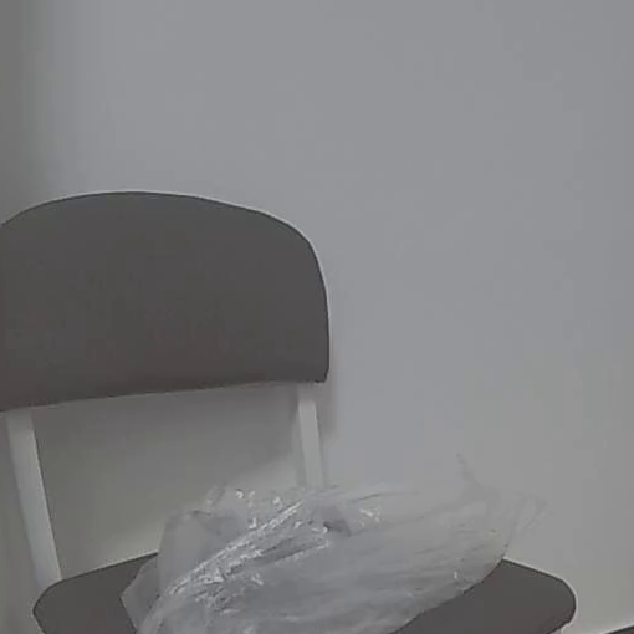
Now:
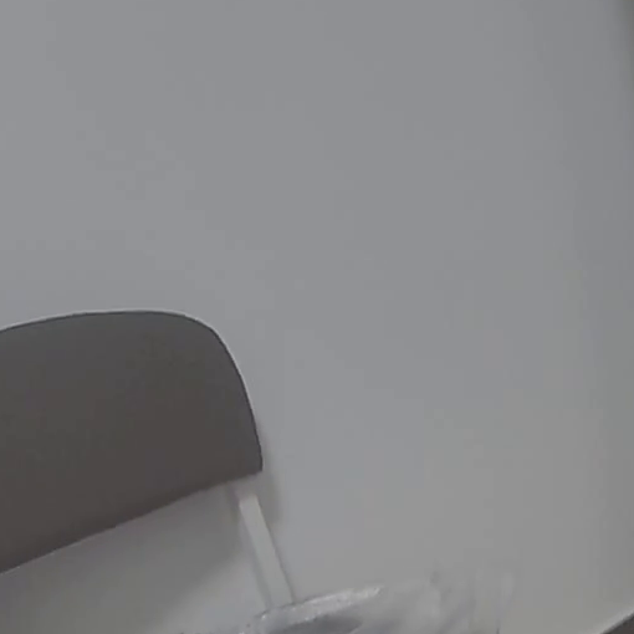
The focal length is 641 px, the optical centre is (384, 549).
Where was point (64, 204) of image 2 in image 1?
[201, 104]
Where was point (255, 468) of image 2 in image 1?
[320, 375]
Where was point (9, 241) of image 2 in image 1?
[145, 124]
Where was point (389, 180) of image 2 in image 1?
[495, 153]
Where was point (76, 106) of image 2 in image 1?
[230, 23]
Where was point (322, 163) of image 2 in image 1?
[437, 123]
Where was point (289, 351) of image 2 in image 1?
[372, 281]
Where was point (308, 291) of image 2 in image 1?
[401, 233]
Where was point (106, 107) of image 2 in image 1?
[256, 30]
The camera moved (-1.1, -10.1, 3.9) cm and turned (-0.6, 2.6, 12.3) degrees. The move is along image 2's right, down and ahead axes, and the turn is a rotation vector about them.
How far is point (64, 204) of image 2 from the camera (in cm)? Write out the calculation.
Same point in image 1: (201, 104)
Lens distortion: too large to triangulate
Depth by eye ≈ 58.1 cm
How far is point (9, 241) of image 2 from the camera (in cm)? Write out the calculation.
Same point in image 1: (145, 124)
Lens distortion: too large to triangulate
Depth by eye ≈ 56.3 cm
